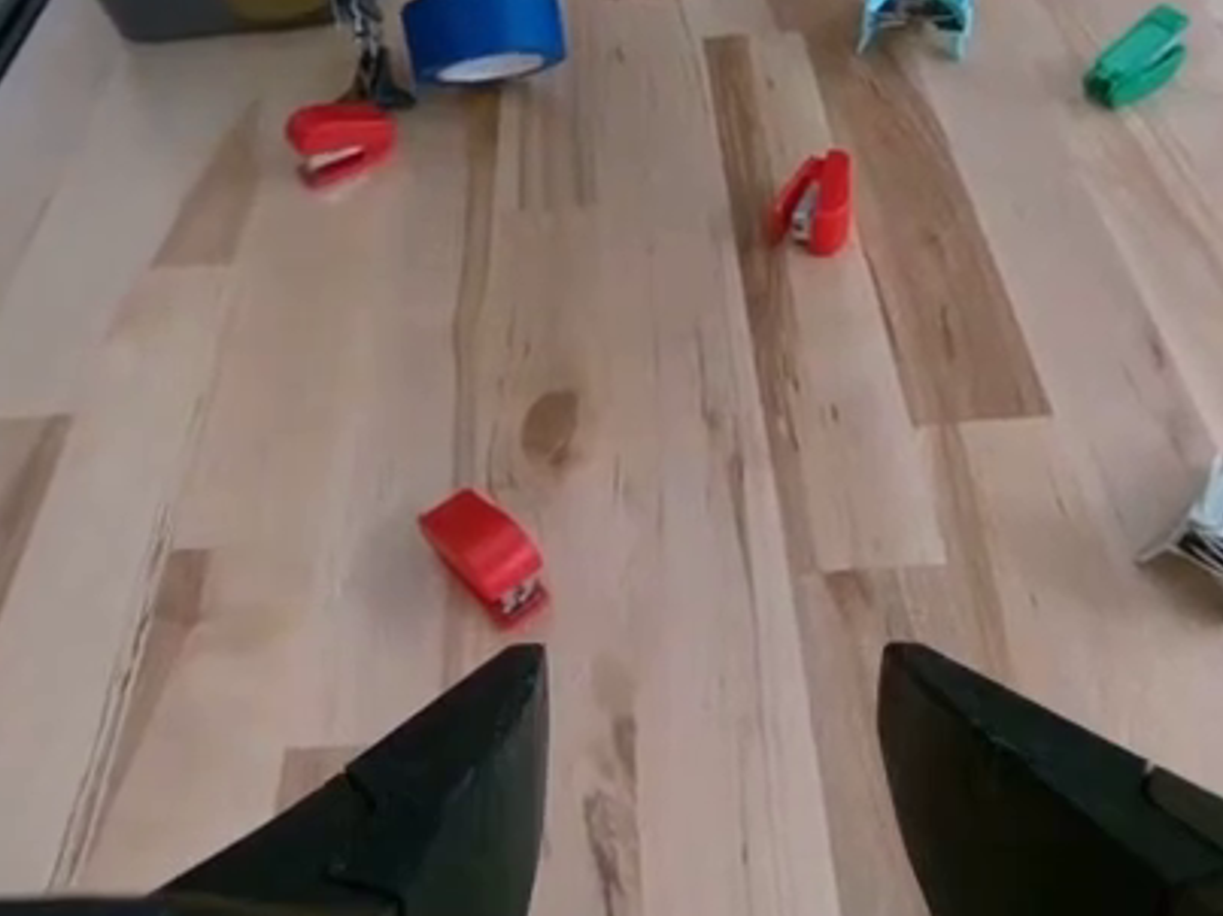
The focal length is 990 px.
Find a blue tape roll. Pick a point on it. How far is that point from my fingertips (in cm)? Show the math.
Where the fingertips would meet: at (730, 679), depth ≈ 10.9 cm
Blue tape roll: at (484, 25), depth ≈ 37.0 cm
Ahead = object depth − fingertip depth = 37.0 − 10.9 = 26.1 cm
Right of the fingertips ≈ -6.8 cm
Down from the fingertips ≈ -20.3 cm
Straight-line distance = √(ahead² + right² + down²) = √(26.1² + (-6.8)² + (-20.3)²) = 33.8 cm
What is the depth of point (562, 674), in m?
0.255
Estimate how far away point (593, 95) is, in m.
0.409
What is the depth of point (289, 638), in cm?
26.5
